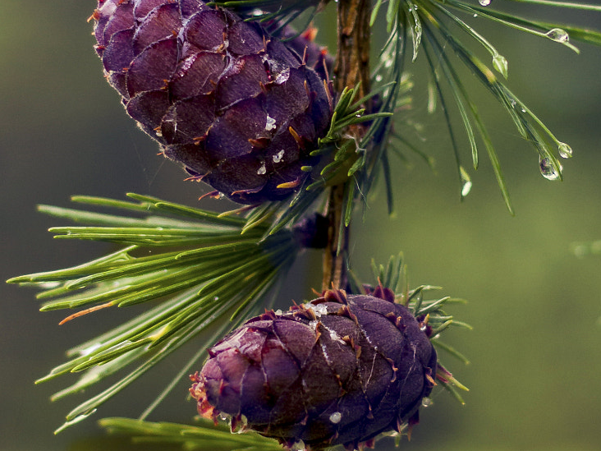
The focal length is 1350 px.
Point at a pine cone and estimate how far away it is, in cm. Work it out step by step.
Position in the image: (322, 372)
Opposite edges: (191, 389), (433, 356)
Apparent size = √((433 - 191)² + (389 - 356)²) = 244 px
Real size ≈ 3.0 cm
Depth = focal length × real size / apparent size = 1350 × 3.0 / 244 = 16.6 cm
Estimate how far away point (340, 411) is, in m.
0.166
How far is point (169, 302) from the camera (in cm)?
19.7
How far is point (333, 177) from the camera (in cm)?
18.4
